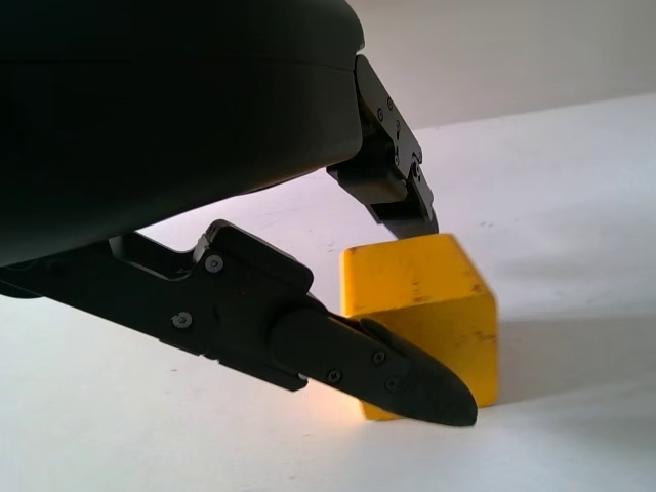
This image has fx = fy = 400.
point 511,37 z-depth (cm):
34.6
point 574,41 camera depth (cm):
34.5
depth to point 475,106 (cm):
38.7
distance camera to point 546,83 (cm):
36.7
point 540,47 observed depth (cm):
35.1
